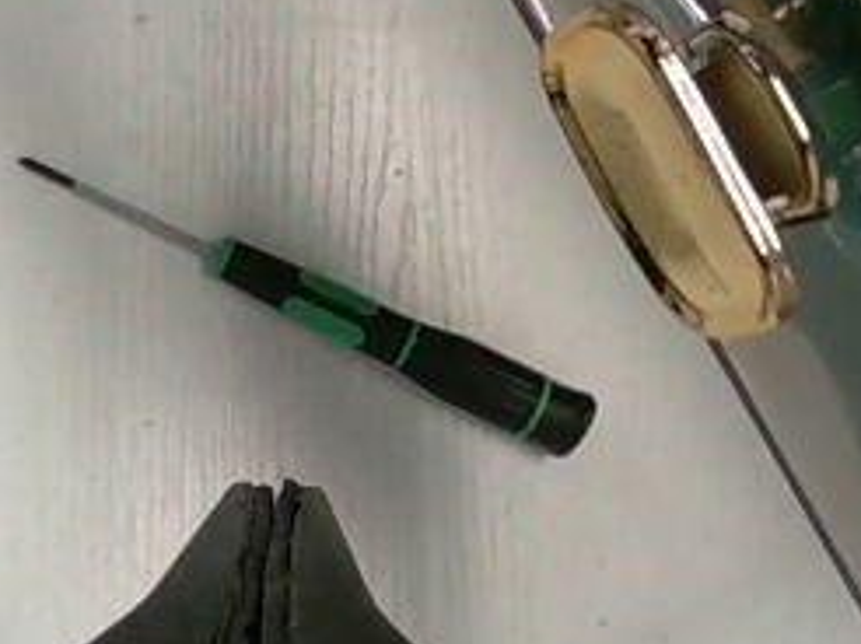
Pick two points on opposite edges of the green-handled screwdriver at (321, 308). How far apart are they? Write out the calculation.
True size ~ 14.5 cm
Edges: (26, 171), (585, 431)
Size in pixels = sqrt((585 - 26)**2 + (431 - 171)**2) = 617 px
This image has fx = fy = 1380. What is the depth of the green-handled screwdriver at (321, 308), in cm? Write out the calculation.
Depth = focal length * true size / size in pixels = 1380 * 14.5 / 617 = 32.4 cm
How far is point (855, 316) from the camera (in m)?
0.17
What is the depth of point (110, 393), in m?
0.32
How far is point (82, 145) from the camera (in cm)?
32.0
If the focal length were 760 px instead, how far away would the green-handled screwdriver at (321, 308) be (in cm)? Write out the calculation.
Depth = focal length * true size / size in pixels = 760 * 14.5 / 617 = 17.9 cm
